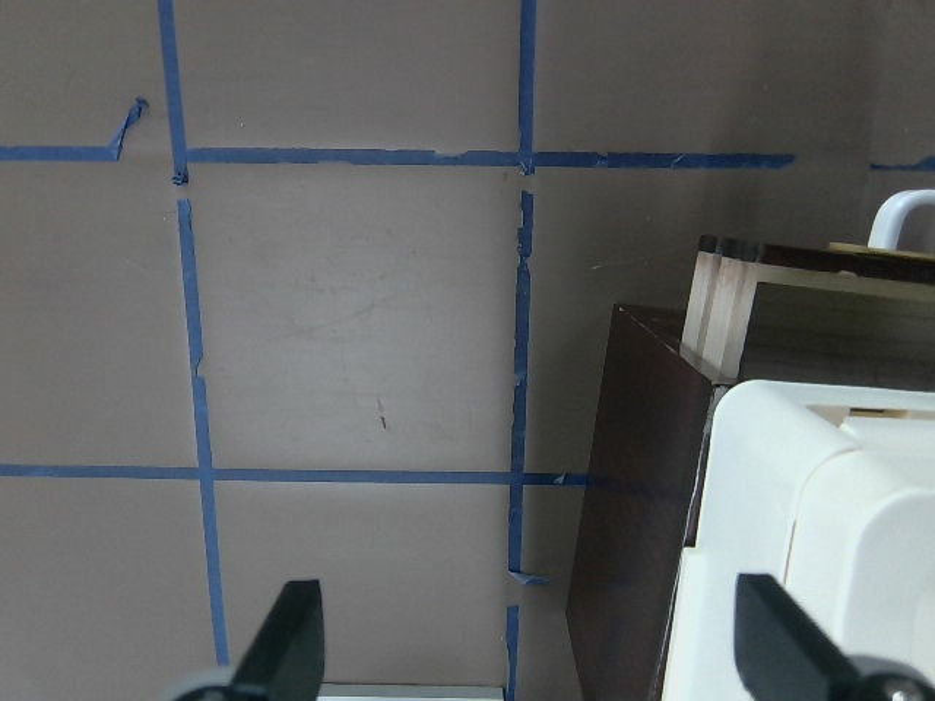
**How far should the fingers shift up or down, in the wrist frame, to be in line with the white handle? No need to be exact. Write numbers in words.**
Up eleven centimetres

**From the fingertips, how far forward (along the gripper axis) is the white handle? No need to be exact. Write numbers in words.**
Twenty-eight centimetres

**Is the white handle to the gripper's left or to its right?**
Right

